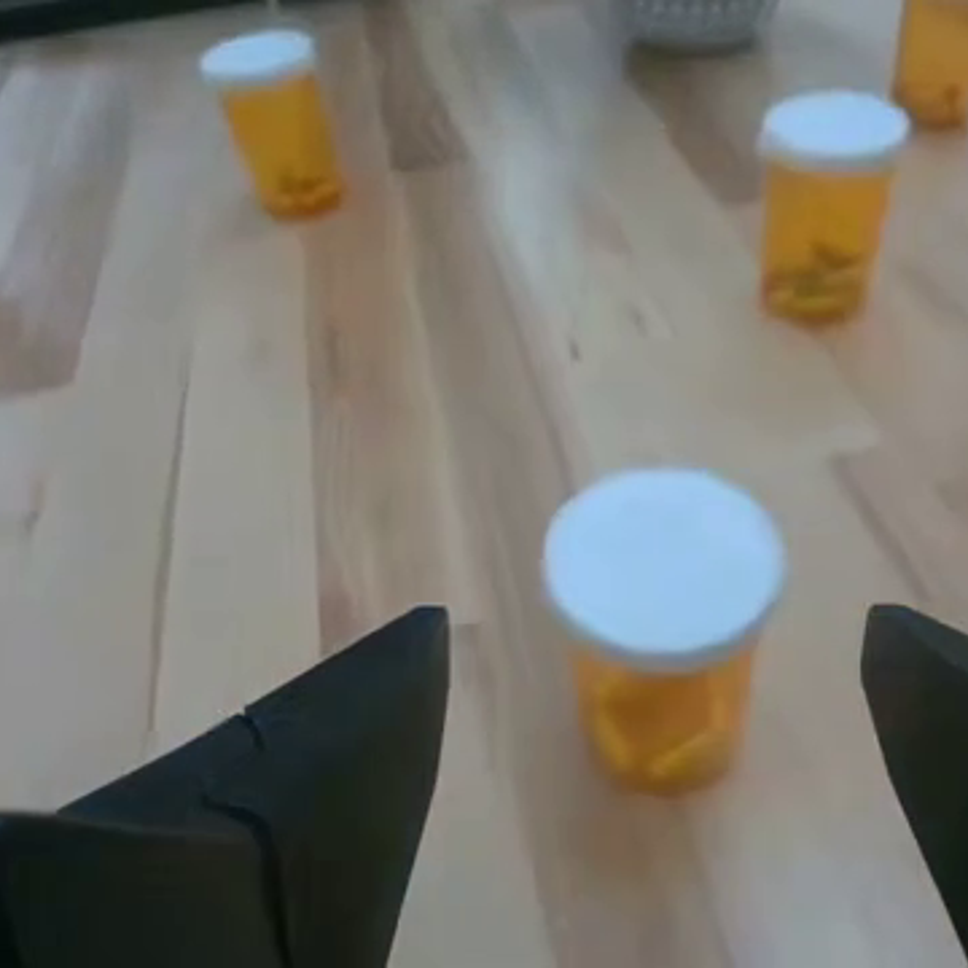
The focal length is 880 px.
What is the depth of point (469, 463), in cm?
27.7
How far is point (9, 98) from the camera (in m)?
0.514
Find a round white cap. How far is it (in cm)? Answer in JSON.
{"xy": [259, 57], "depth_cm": 34.9}
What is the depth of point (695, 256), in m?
0.345
